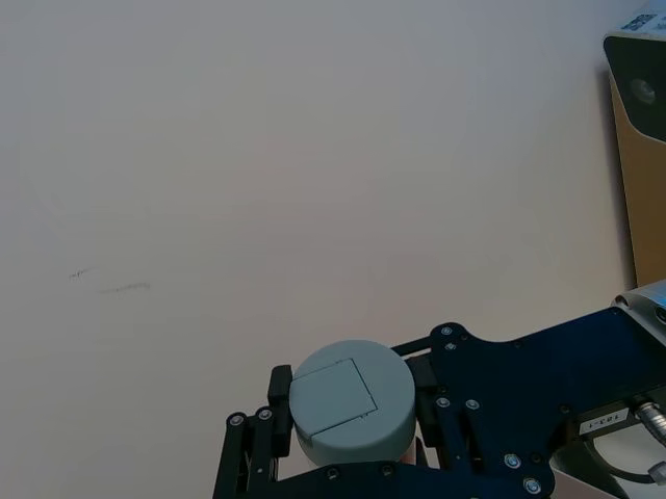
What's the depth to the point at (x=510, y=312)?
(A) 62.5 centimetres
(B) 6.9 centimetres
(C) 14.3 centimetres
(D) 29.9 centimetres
(A) 62.5 centimetres
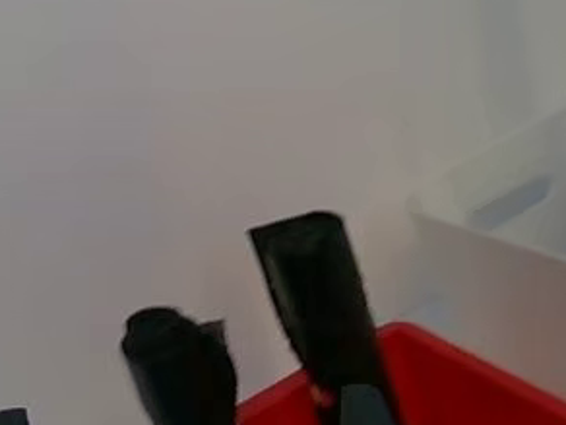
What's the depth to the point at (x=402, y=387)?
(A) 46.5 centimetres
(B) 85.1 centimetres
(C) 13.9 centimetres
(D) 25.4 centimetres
(A) 46.5 centimetres
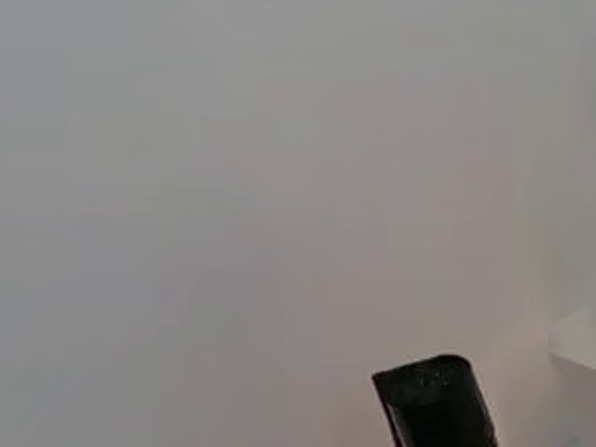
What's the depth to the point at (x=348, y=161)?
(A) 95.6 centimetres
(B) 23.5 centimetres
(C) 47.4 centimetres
(C) 47.4 centimetres
